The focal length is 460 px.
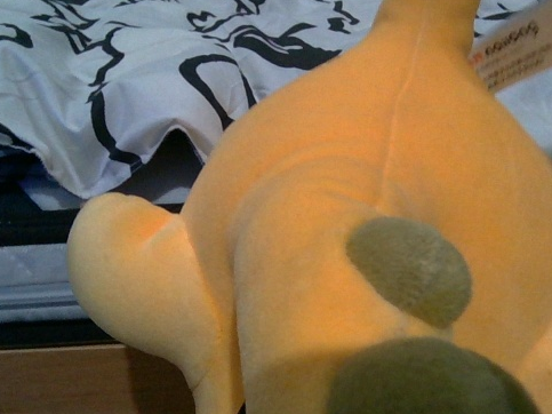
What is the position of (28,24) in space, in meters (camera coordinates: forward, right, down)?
(0.299, -0.160, -0.117)

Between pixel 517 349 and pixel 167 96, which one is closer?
pixel 517 349

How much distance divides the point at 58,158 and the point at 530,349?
0.206 meters

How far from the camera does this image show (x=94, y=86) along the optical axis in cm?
25.9

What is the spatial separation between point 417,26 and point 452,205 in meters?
0.066

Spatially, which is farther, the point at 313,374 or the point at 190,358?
the point at 190,358

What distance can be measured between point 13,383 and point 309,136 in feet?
0.819

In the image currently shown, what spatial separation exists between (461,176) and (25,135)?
18.7cm

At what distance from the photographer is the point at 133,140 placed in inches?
8.40

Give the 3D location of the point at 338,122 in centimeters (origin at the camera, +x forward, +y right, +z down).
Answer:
(11.6, 1.6, -2.1)

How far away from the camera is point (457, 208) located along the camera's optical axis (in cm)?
10.9

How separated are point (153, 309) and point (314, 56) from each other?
10.01 inches

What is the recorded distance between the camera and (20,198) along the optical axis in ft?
0.759

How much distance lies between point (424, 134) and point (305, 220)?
0.058 meters

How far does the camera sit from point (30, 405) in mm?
269

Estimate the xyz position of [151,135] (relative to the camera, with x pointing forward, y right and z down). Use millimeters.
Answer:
(212, -57, -33)

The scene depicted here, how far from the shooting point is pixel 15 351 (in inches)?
9.86

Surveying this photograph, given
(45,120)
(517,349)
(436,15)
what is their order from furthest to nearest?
1. (45,120)
2. (436,15)
3. (517,349)

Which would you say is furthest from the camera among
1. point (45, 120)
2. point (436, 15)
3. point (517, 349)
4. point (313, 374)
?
point (45, 120)

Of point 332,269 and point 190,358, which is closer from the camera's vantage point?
point 332,269

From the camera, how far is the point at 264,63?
300mm

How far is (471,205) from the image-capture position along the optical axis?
0.111m

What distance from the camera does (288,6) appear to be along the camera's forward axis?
0.566 metres
